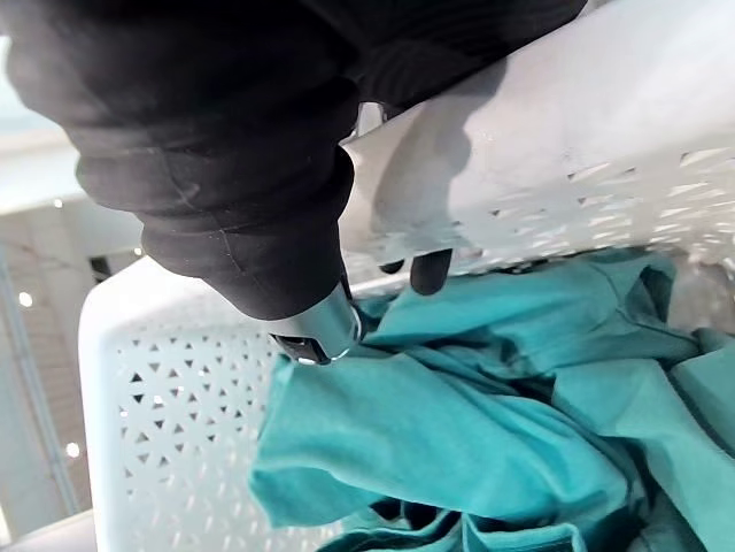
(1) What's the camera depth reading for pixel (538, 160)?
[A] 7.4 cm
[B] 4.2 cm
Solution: A
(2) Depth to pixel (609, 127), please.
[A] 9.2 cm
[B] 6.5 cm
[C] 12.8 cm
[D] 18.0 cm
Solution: B
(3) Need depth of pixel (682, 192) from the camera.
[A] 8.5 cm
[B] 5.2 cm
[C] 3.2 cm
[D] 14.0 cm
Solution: A
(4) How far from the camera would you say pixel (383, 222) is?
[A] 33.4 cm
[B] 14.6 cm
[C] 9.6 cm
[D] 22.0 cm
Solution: C
